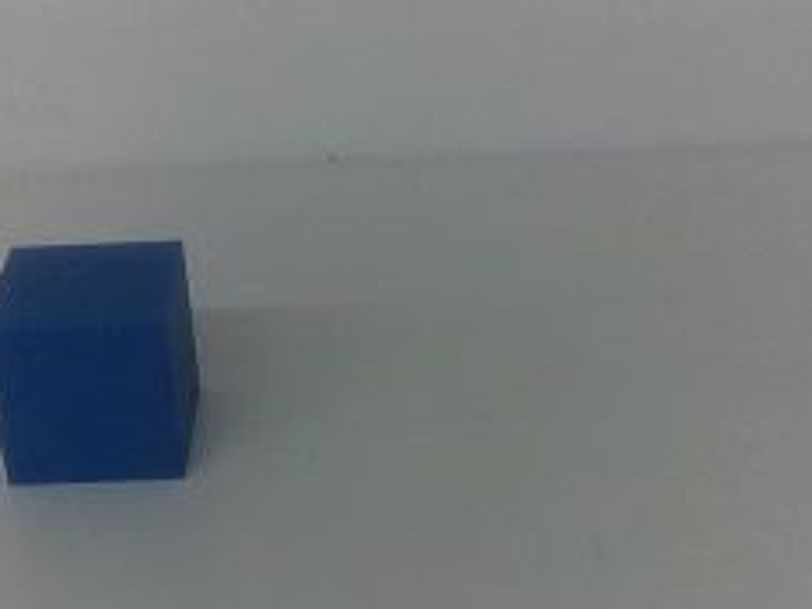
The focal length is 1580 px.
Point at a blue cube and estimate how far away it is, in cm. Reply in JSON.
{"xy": [89, 313], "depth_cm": 41.1}
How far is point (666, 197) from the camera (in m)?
0.58
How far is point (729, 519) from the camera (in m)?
0.41
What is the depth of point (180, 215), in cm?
58.8
